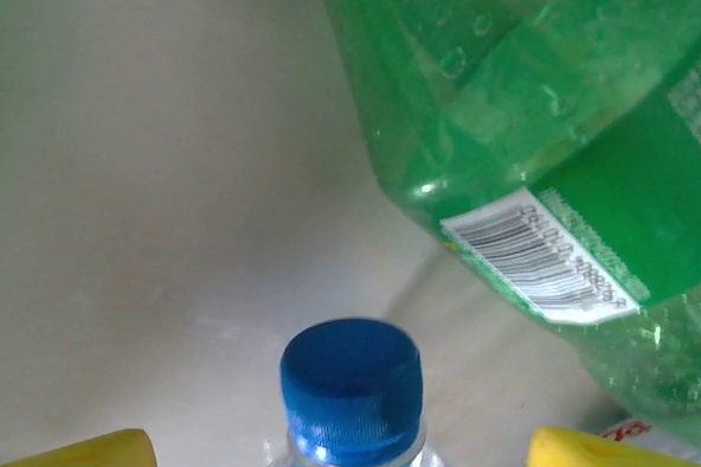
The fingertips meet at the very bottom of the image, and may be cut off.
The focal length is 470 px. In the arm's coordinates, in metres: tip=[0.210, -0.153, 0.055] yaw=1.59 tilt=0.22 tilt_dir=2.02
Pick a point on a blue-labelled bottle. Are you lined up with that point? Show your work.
Blue-labelled bottle: at (361, 379)
Where the gripper would land: (339, 452)
Gap right in the image ≈ 0.005 m
Gap up in the image ≈ 0.016 m
Image right, in the arm's axes = (cos(yaw), sin(yaw)) = (cos(1.59), sin(1.59)) = (-0.019, 1.000)
Image up, in the arm's axes = (-sin(yaw), cos(yaw)) = (-1.000, -0.019)
Move = gap right * image right + gap up * image up = 0.005 * (-0.019, 1.000) + 0.016 * (-1.000, -0.019) = (-0.016, 0.005) m
Target = tip + move = (0.210, -0.153) + (-0.016, 0.005) = (0.194, -0.148) m
Distance to move = sqrt((-0.016)^2 + 0.005^2) = 0.017 m
Lined up (within 0.02 m)? 0.017 < 0.02, so yes
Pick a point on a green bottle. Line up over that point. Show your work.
Green bottle: at (535, 125)
Where the gripper would land: (339, 452)
Gap right in the image ≈ 0.024 m
Gap up in the image ≈ 0.063 m
Image right, in the arm's axes = (cos(yaw), sin(yaw)) = (cos(1.59), sin(1.59)) = (-0.019, 1.000)
Image up, in the arm's axes = (-sin(yaw), cos(yaw)) = (-1.000, -0.019)
Move = gap right * image right + gap up * image up = 0.024 * (-0.019, 1.000) + 0.063 * (-1.000, -0.019) = (-0.063, 0.023) m
Target = tip + move = (0.210, -0.153) + (-0.063, 0.023) = (0.147, -0.130) m
Distance to move = sqrt((-0.063)^2 + 0.023^2) = 0.067 m
Lined up already (within 0.02 m)? 0.067 >= 0.02, so no
